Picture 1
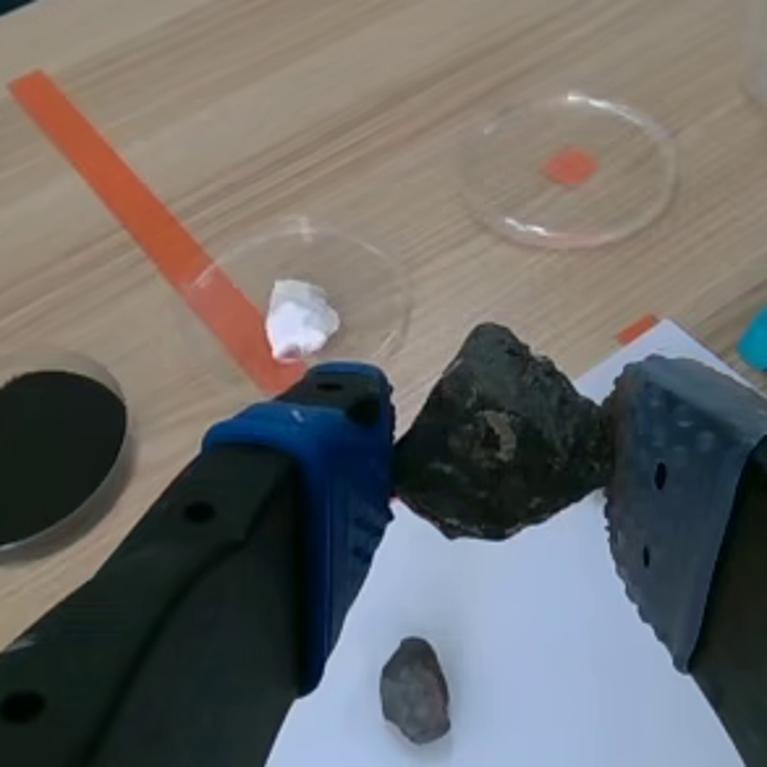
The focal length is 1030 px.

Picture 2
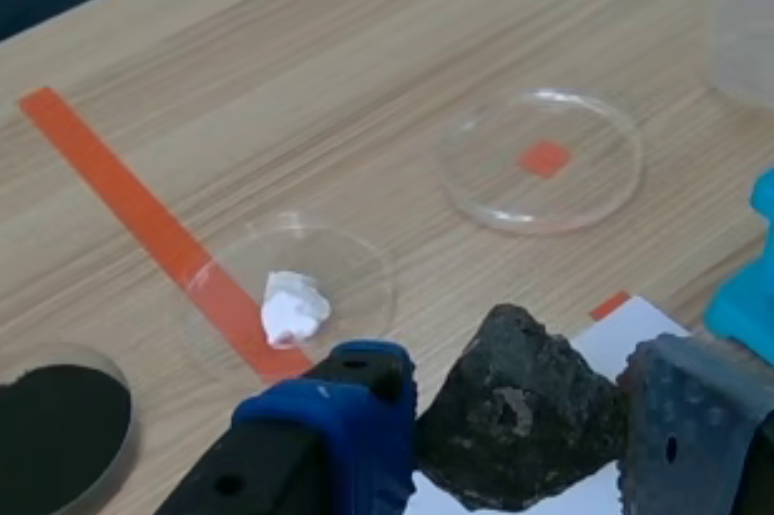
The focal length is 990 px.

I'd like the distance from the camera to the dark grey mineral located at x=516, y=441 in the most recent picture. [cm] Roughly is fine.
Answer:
14 cm
